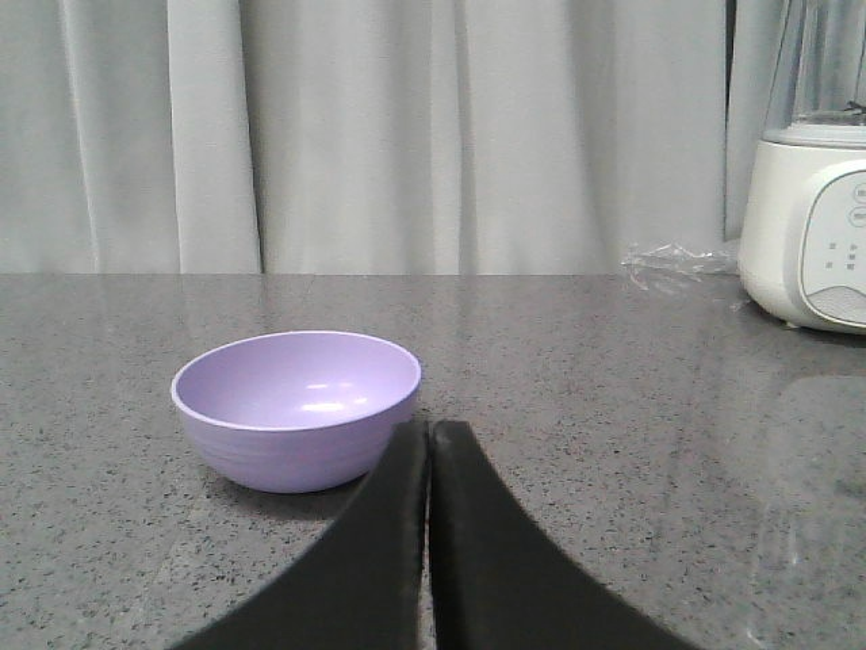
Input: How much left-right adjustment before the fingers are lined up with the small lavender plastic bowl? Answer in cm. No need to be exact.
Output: Left by 8 centimeters.
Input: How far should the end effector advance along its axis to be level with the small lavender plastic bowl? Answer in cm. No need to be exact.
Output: 26 centimeters.
